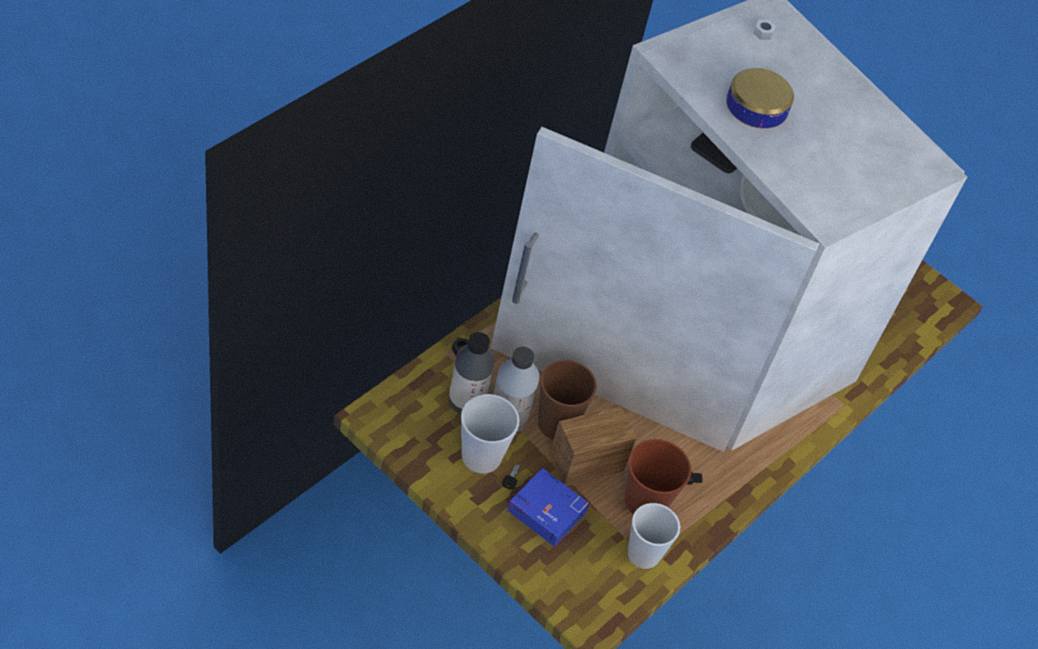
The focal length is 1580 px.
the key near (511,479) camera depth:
2.26 meters.
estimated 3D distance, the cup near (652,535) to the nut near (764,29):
0.72 meters.
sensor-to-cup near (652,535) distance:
2.22 meters.
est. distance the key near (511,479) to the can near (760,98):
0.64 meters.
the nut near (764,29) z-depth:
2.20 meters.
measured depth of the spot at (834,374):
2.37 meters.
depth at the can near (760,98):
2.07 meters.
